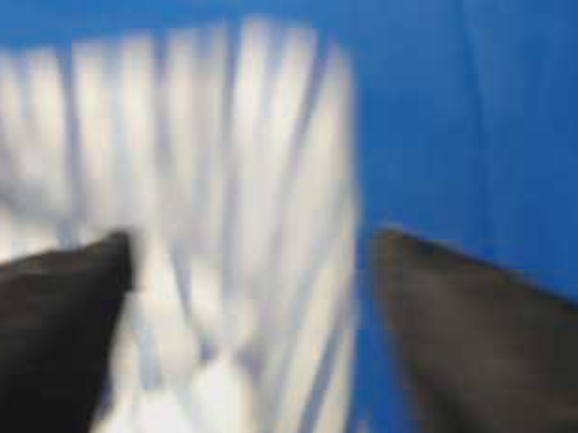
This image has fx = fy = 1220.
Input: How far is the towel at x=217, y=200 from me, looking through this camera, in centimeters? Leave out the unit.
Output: 52.2
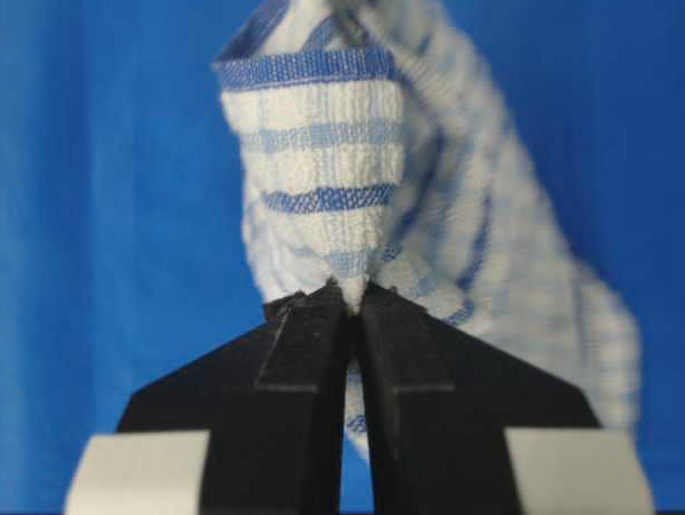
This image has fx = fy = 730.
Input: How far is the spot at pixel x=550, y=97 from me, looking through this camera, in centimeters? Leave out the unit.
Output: 32.3
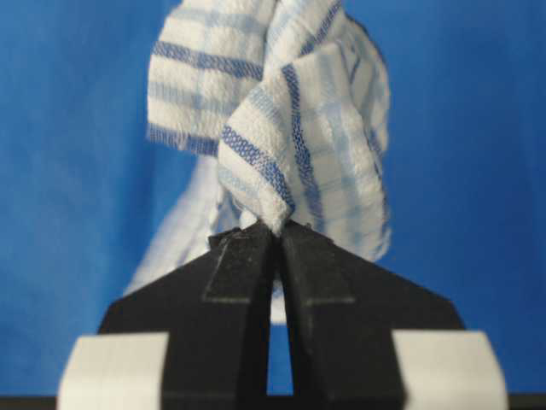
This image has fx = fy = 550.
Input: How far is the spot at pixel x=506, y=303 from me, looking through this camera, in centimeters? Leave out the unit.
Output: 34.8
